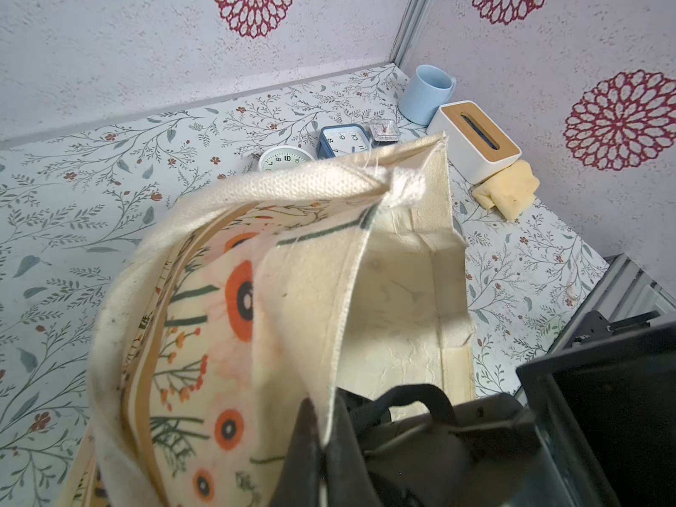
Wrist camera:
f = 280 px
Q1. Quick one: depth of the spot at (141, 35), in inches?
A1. Around 17.1 inches.

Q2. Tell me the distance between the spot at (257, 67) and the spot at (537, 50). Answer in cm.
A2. It's about 59.5 centimetres.

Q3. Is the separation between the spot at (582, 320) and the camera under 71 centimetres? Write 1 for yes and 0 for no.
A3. 1

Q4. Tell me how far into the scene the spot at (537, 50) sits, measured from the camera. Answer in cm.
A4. Depth: 61.0 centimetres.

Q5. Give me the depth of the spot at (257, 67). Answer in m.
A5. The depth is 0.598 metres.

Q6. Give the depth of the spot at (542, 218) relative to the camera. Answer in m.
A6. Somewhere near 0.609 metres.

